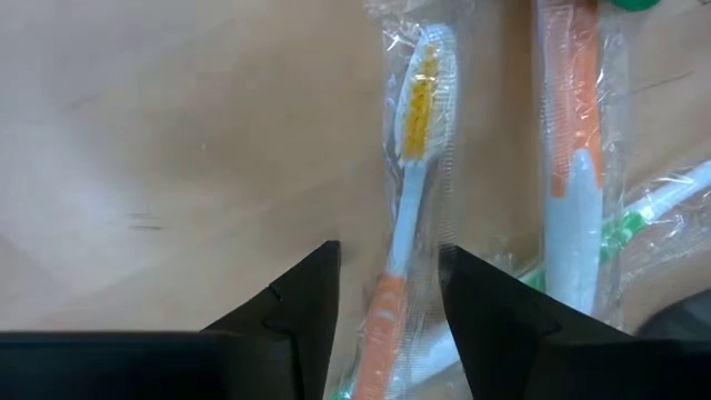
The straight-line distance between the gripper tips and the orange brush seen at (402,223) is 14 mm.
